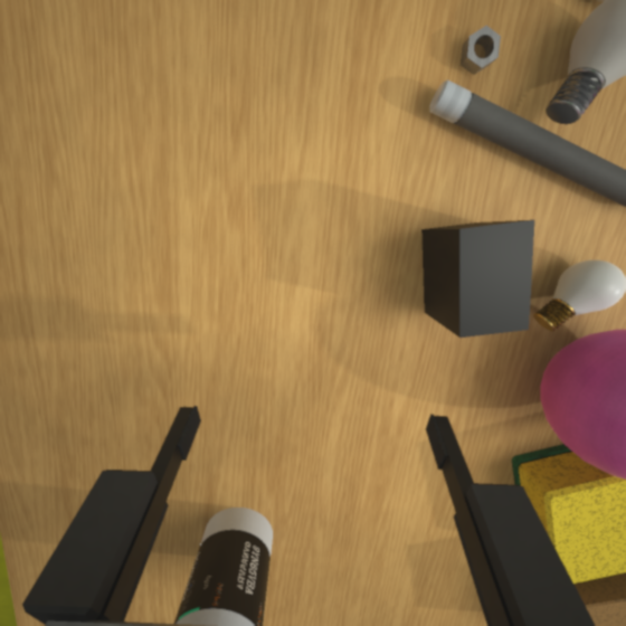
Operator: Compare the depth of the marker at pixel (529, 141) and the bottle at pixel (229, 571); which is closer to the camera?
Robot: the marker
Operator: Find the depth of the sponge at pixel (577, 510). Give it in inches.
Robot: 6.4in
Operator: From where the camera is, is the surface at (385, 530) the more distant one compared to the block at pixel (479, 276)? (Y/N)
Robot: Y
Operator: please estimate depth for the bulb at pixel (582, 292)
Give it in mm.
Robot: 144mm
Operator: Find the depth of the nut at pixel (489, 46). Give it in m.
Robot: 0.133m
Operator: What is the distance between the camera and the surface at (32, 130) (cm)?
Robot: 14.1cm
